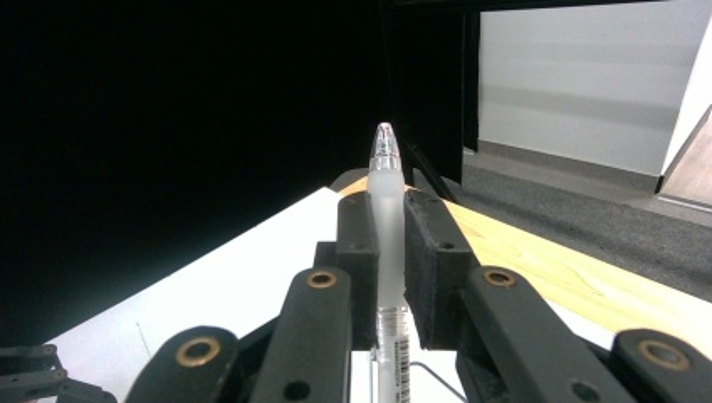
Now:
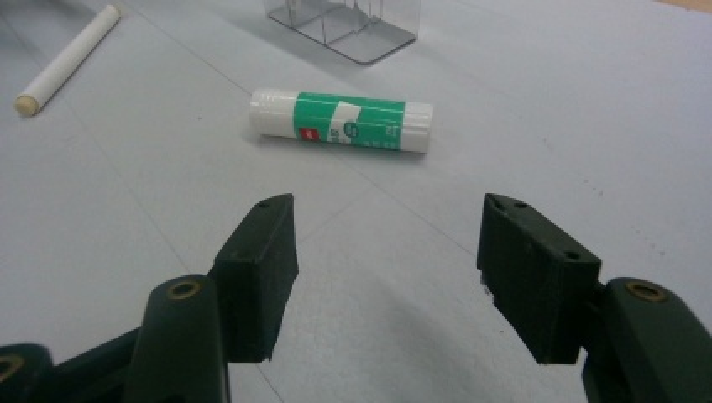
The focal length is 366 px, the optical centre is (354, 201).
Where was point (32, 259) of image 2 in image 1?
out of view
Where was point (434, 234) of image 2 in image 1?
out of view
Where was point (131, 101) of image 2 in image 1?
out of view
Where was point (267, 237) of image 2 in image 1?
on the gripper
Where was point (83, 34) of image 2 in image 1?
out of view
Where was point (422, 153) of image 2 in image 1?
out of view
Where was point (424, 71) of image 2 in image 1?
out of view
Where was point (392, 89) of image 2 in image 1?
out of view
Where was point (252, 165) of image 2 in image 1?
out of view
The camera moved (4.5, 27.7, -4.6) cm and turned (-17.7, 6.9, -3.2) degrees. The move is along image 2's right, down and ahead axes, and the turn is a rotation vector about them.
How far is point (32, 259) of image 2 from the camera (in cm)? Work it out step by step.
In image 1: out of view, so can't triangulate
Depth ≈ 16.6 cm
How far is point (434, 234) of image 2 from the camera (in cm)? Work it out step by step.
In image 1: out of view, so can't triangulate
Depth ≈ 16.4 cm
